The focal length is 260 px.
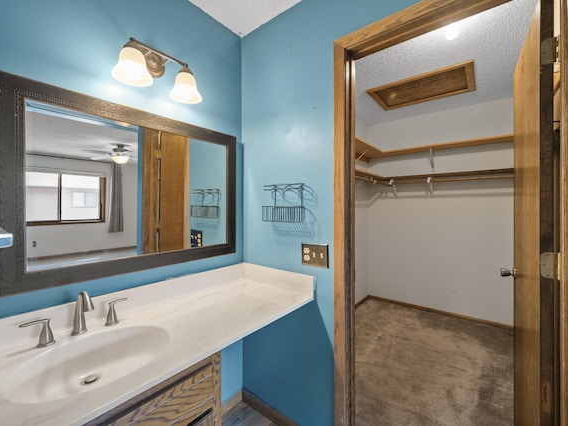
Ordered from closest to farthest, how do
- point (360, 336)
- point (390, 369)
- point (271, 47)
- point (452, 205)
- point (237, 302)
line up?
point (237, 302)
point (271, 47)
point (390, 369)
point (360, 336)
point (452, 205)

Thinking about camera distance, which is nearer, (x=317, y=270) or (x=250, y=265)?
(x=317, y=270)

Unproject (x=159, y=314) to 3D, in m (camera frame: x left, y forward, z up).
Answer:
(0.58, 1.16, -0.47)

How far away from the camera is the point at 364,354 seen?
240 cm

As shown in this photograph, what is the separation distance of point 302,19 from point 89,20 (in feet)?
3.56

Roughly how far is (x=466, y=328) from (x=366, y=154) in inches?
88.9

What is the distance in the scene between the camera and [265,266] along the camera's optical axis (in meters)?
1.69

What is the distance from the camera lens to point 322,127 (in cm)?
143

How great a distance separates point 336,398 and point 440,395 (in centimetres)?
103

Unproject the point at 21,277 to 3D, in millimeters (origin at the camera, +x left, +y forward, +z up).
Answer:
(975, 900, -239)

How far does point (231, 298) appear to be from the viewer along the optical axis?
1388 millimetres

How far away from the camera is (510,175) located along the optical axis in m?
2.81

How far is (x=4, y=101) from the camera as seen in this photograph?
86cm

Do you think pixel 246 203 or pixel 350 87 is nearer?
pixel 350 87

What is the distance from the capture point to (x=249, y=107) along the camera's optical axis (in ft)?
5.76

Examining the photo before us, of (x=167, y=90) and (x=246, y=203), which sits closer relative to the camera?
(x=167, y=90)

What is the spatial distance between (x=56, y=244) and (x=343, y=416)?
1.58m

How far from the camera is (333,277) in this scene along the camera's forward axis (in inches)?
55.1

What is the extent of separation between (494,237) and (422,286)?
961 millimetres

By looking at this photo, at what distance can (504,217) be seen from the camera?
295 cm

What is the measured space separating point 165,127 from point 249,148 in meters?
0.58

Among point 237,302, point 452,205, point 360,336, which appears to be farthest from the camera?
point 452,205

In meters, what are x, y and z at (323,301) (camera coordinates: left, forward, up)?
(-0.21, 1.45, -0.49)
